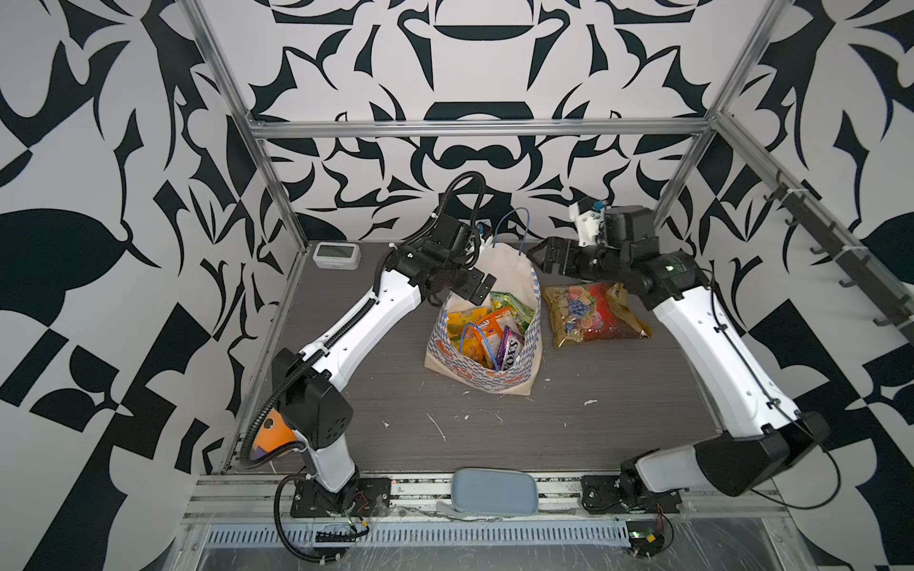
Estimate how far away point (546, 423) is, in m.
0.856
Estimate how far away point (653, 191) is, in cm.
113.2
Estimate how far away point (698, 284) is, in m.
0.480
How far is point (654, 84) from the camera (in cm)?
88.4
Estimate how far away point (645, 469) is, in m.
0.635
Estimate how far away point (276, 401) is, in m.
0.491
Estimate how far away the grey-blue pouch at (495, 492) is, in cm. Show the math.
Edge pixels: (450, 492), (540, 492)
Real size ≈ 18.3 cm
Size in pixels = 540 - 450 = 90 px
Focal length ≈ 360 px
Distance = focal length * real size / size in pixels = 360 * 18.3 / 90 = 73.2 cm
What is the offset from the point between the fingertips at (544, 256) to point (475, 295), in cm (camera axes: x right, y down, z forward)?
-14.1, 7.9, -0.8
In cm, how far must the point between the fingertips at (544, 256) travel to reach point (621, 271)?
21.3
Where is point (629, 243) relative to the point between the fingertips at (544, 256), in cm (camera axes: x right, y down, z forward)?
7.6, -0.5, -20.5
